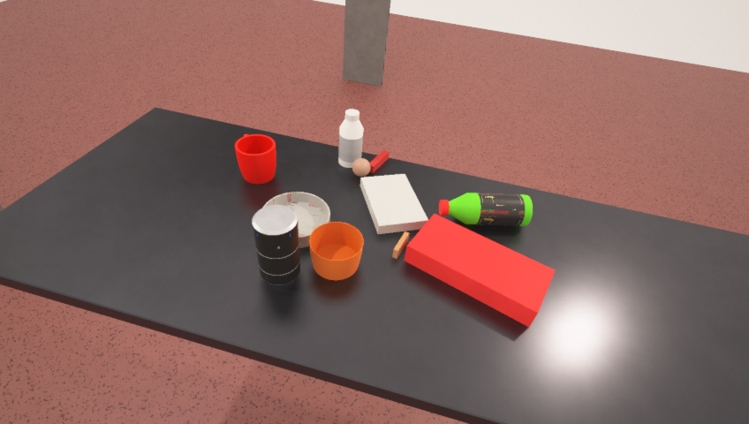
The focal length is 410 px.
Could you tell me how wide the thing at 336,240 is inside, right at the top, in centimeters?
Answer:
8.7 cm
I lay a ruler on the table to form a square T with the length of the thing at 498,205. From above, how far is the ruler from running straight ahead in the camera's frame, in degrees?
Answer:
3°
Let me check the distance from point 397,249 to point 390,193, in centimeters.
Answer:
15.6 cm
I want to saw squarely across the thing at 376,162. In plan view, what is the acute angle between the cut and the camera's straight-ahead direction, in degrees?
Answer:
60°
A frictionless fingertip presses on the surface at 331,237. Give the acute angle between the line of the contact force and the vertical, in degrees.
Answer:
84°
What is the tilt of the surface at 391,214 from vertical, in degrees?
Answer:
90°
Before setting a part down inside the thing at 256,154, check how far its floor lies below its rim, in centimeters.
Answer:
7.2 cm
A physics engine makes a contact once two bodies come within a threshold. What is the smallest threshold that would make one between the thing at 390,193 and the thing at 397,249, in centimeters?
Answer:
2.0 cm
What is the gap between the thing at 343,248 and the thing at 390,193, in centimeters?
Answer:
6.2 cm
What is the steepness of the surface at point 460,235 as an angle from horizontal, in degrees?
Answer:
0°
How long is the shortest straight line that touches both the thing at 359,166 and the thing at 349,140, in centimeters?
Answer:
1.0 cm
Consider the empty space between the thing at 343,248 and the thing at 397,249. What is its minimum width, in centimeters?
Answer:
5.9 cm
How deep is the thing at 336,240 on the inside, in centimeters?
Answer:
4.9 cm
